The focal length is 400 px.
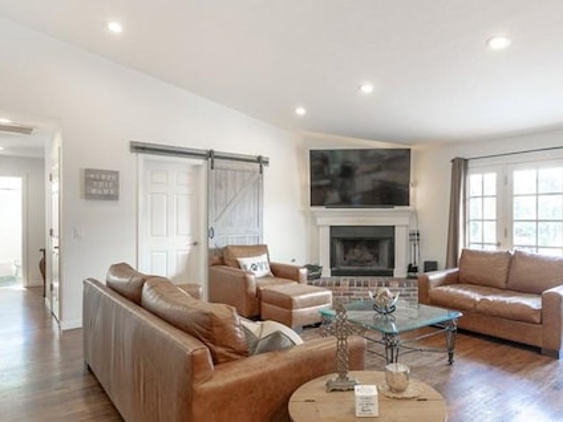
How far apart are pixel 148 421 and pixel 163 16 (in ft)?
10.3

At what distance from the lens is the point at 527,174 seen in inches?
187

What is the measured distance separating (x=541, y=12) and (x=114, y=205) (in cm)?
449

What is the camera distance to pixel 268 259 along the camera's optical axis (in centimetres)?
559

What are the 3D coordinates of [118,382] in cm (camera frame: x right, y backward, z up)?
(-93, -236, -100)

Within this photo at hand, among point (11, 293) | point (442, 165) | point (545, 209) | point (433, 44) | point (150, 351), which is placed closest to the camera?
point (150, 351)

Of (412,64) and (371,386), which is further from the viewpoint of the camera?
(412,64)

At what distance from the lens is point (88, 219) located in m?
4.70

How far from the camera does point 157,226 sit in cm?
531

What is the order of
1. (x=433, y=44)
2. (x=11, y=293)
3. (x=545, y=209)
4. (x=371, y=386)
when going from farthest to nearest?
(x=11, y=293)
(x=545, y=209)
(x=433, y=44)
(x=371, y=386)

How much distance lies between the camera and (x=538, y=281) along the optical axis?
12.6 feet

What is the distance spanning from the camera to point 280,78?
433 centimetres

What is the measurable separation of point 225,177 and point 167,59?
1719 millimetres

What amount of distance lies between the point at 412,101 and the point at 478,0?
1829mm

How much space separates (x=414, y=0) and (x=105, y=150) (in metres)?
3.68

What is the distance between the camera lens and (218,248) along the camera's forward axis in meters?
5.53

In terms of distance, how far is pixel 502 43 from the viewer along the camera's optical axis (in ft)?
9.44

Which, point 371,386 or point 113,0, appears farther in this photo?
point 113,0

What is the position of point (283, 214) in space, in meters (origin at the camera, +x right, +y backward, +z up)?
(0.06, -6.25, -0.06)

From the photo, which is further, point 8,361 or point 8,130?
point 8,130

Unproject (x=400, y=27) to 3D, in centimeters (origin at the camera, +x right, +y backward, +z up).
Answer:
(89, -294, 136)

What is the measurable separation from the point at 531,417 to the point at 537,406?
0.18 m

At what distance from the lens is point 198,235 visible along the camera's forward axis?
5.64 metres
